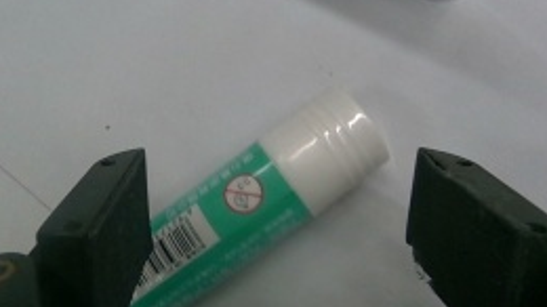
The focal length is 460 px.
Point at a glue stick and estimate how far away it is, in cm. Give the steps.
Location: (306, 162)
Endpoints: (212, 175), (264, 247)
Apparent size = √((264 - 212)² + (247 - 175)²) = 89 px
True size ≈ 2.3 cm
Depth = focal length · true size / apparent size = 460 · 2.3 / 89 = 11.9 cm
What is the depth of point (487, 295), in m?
0.074
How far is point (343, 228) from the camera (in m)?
0.132
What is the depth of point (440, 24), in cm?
13.9
